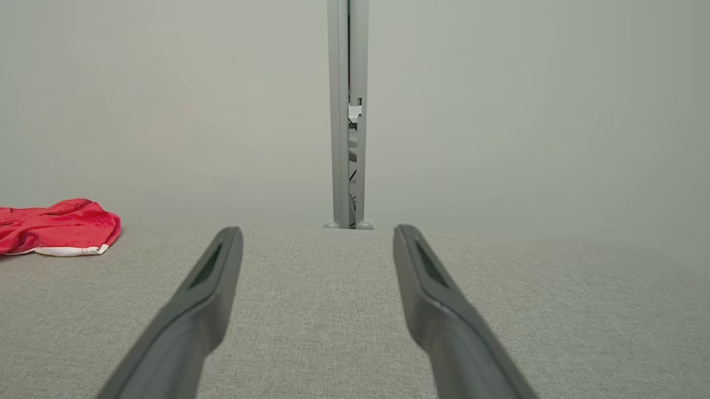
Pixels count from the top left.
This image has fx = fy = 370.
Distance, point column 247, row 170 to point column 671, row 355? (in centimetres) Digits only. -> 66.5
Distance, point column 231, row 92 to point column 567, row 12? (in centimetres) Digits only. -> 59.2
Distance, point column 555, row 202 to point column 442, row 141? (in centimetres) Digits only. -> 24.2
If I'm looking through this camera, how far away is point column 442, row 141? (in centimetres) Digits only. -> 72.2
For point column 555, row 202 and point column 671, row 355, which is farther from the camera? -> point column 555, row 202
Work out how far point column 247, row 170 is from the camera's viewpoint. (in centimetres) Digits only. -> 75.9
